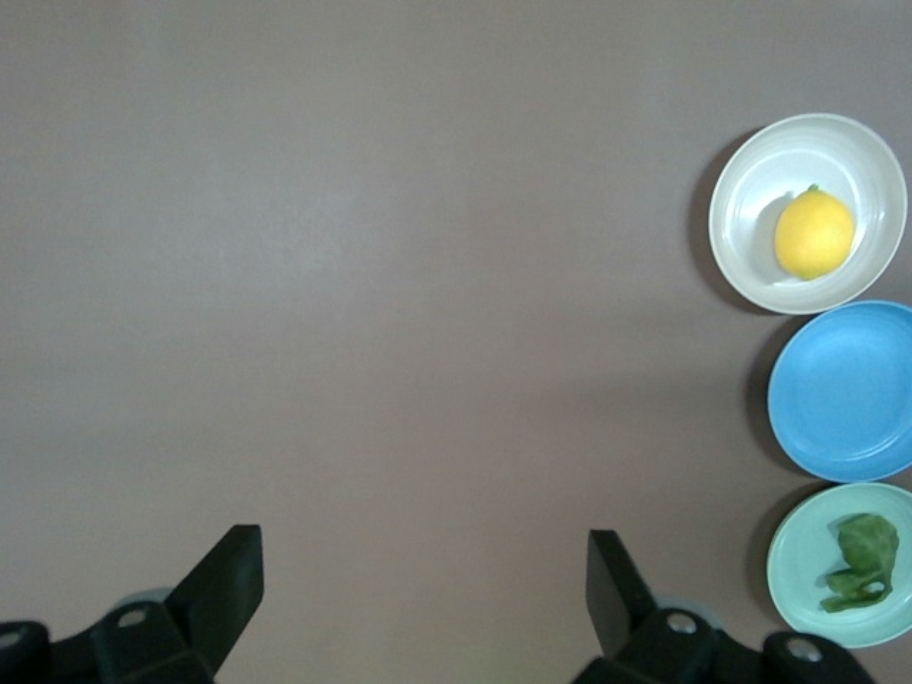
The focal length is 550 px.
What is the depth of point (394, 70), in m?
0.557
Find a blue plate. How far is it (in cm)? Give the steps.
Pixel: (847, 392)
Edges: (839, 308), (839, 480)
Size in the image = 480 - 308 = 172 px
True size ~ 19.0 cm
Distance from the camera = focal length * true size / size in the image = 550 * 19.0 / 172 = 60.8 cm
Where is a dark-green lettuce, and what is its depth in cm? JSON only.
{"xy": [858, 562], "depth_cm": 61.3}
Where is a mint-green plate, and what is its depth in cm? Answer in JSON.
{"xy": [798, 565], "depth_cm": 62.5}
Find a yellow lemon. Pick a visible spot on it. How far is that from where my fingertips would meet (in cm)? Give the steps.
Where the fingertips would meet: at (425, 556), depth ~ 16.4 cm
Yellow lemon: at (815, 234), depth ~ 53.0 cm
Forward = object depth - fingertip depth = 53.0 - 16.4 = 36.6 cm
Right of the fingertips ~ 35.5 cm
Down from the fingertips ~ -17.2 cm
Distance = sqrt(forward**2 + right**2 + down**2) = sqrt(36.6**2 + 35.5**2 + (-17.2)**2) = 53.8 cm
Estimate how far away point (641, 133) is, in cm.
56.4
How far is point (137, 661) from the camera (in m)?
0.096
